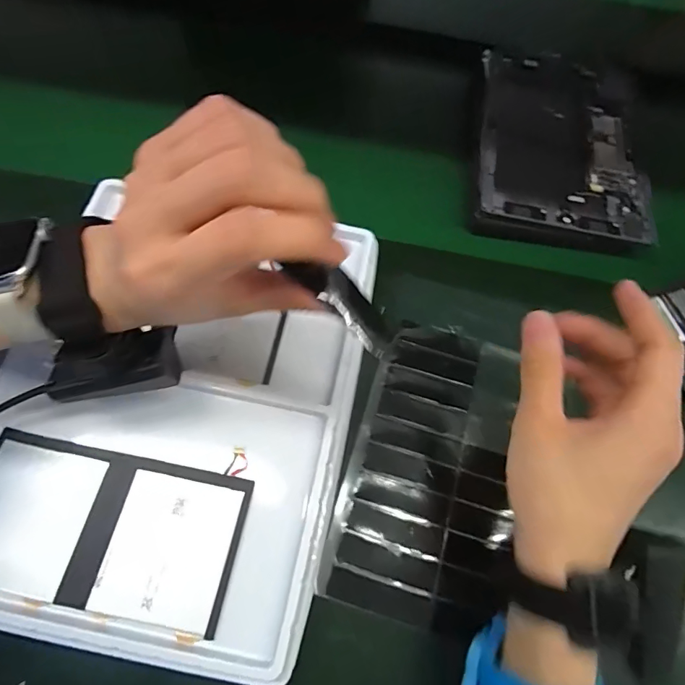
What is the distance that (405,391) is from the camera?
14.28 inches

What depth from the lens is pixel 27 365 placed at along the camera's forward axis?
1.015 ft

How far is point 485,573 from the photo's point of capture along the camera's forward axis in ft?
0.991

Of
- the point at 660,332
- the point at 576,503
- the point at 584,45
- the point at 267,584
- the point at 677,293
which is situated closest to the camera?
the point at 576,503

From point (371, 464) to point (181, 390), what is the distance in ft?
0.496

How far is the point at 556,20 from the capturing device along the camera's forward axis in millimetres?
647

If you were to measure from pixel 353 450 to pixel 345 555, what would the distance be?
73 mm

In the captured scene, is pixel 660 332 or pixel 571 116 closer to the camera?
pixel 660 332

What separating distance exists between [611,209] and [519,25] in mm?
394

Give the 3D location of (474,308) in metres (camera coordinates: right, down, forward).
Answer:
(0.117, -0.030, 0.397)

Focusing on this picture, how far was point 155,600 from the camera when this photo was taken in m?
0.270

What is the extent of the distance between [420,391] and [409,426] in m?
0.031

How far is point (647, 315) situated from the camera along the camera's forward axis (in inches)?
9.45

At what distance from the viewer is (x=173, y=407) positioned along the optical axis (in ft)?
1.043

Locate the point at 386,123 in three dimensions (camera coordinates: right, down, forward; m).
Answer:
(0.054, -0.267, 0.545)

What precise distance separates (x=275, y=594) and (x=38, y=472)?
18.0 cm

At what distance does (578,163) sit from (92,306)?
1.512 feet

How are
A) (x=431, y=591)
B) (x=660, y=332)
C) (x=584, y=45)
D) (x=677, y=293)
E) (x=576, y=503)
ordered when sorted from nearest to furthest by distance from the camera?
(x=576, y=503) → (x=660, y=332) → (x=431, y=591) → (x=677, y=293) → (x=584, y=45)

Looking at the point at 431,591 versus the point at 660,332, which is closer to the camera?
the point at 660,332

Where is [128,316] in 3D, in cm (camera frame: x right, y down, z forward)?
(-11.1, -1.4, 23.2)

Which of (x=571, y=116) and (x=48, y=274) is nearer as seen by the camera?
(x=48, y=274)

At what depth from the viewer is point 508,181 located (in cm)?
43.8

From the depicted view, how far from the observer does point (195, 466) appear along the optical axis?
302 mm
